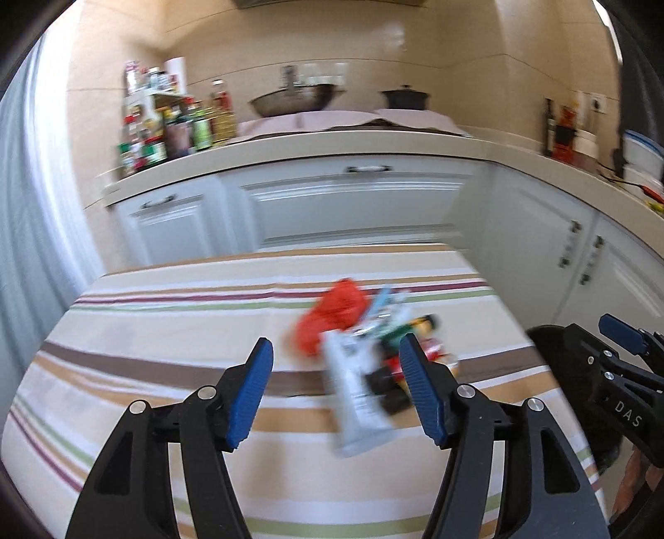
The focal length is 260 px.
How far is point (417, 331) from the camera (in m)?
0.227
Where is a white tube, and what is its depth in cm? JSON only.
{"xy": [352, 399], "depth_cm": 17.0}
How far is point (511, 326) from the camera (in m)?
0.243
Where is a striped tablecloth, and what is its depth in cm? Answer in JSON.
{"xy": [166, 331], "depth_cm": 26.5}
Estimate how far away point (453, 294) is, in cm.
30.0
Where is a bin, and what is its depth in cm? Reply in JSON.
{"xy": [544, 336], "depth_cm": 31.0}
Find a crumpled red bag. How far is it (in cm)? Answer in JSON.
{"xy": [340, 306], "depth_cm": 23.9}
